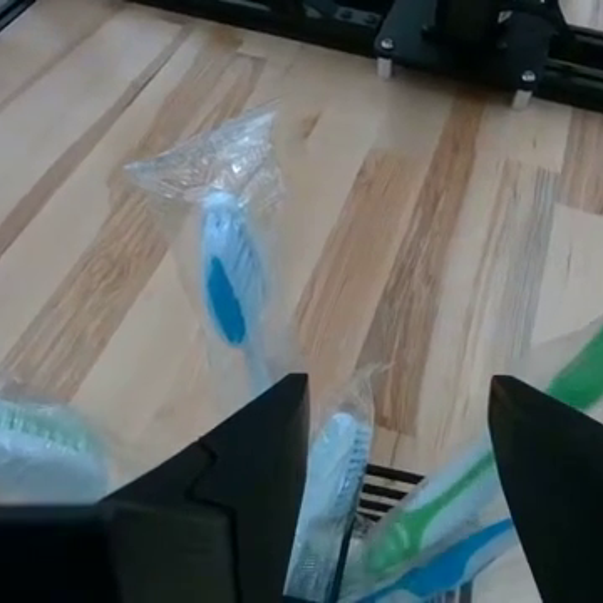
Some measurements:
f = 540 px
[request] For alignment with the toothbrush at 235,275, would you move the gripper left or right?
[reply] left
